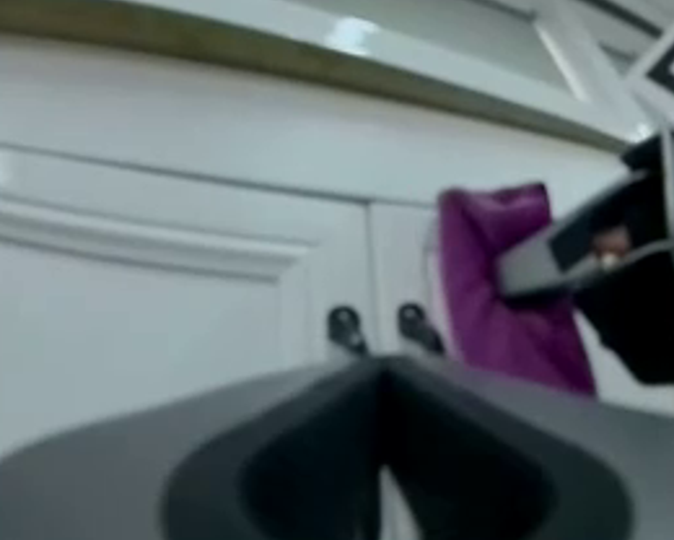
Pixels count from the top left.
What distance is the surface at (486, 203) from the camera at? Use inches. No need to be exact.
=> I'd say 8 in.
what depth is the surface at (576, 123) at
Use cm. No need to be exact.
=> Somewhere near 31 cm.
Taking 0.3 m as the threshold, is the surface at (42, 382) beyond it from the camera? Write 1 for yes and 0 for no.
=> 0
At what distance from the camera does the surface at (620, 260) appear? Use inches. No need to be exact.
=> Maybe 6 in.
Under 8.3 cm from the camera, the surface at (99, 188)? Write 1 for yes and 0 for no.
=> 0
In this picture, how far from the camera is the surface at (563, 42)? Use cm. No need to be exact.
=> It's about 171 cm away.
